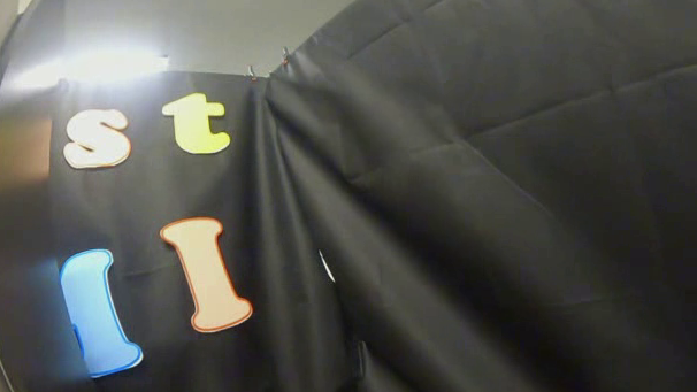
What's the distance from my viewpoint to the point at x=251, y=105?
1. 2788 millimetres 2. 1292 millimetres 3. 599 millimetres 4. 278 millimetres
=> 2
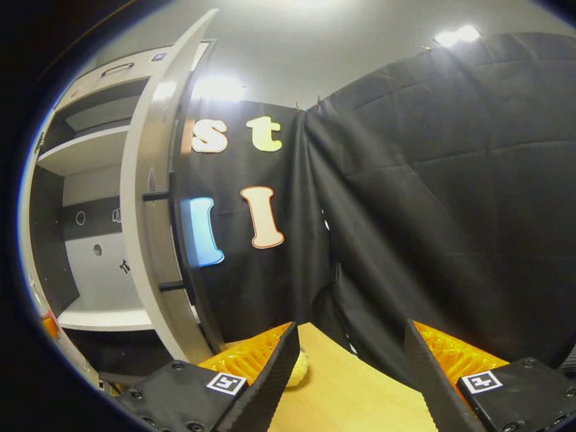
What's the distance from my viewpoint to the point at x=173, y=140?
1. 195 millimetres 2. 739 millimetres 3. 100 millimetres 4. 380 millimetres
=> 4
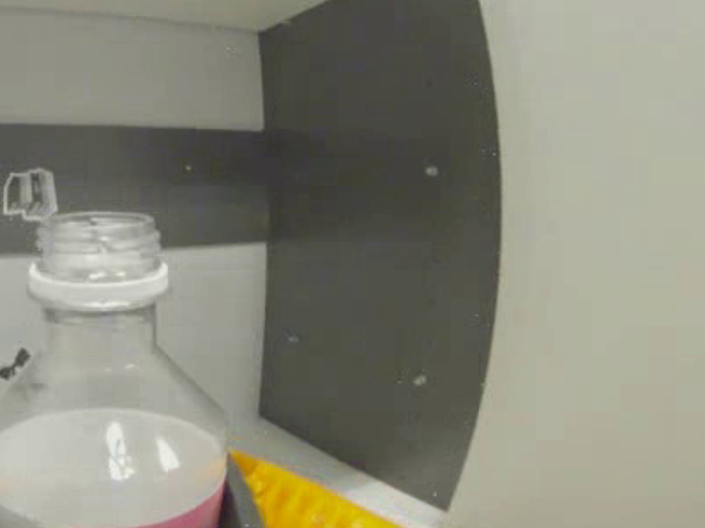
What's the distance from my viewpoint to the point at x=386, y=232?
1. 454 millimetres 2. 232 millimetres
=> 1
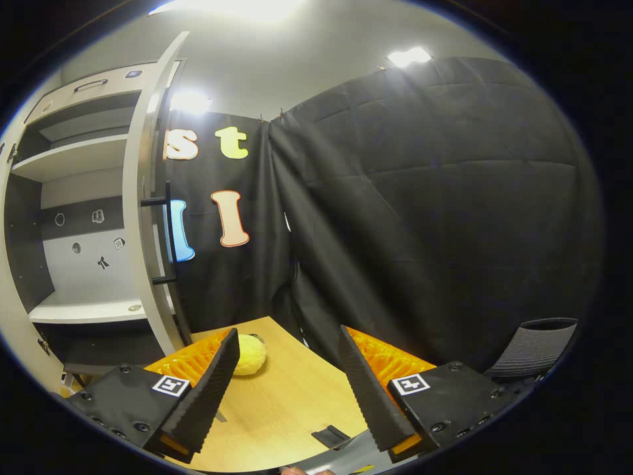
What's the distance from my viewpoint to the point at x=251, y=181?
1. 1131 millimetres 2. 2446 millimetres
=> 1
